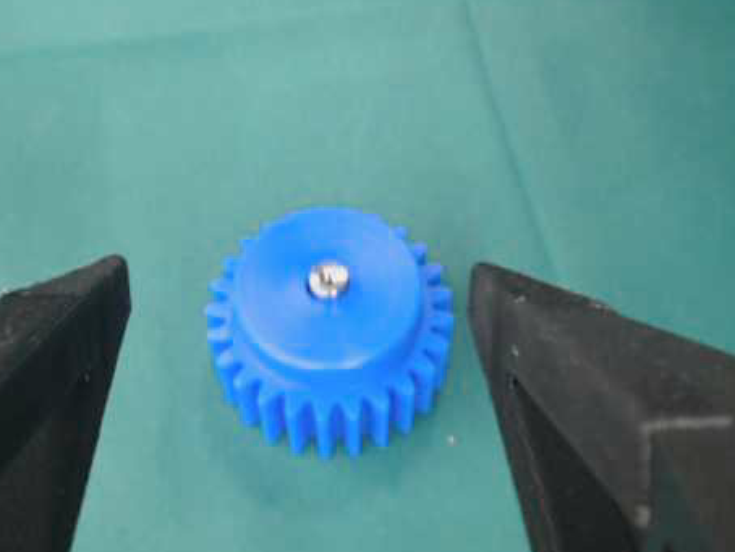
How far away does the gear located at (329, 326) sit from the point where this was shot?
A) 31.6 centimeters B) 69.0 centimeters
A
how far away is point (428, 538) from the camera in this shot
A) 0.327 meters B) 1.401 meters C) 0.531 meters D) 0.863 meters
A
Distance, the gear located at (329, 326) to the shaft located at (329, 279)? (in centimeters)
1.5 centimeters
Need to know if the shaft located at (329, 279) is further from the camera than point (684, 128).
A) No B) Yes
A
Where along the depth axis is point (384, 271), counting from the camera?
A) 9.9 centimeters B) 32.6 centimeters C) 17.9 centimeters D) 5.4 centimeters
B
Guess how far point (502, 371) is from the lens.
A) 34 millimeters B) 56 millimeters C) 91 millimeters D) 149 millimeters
D
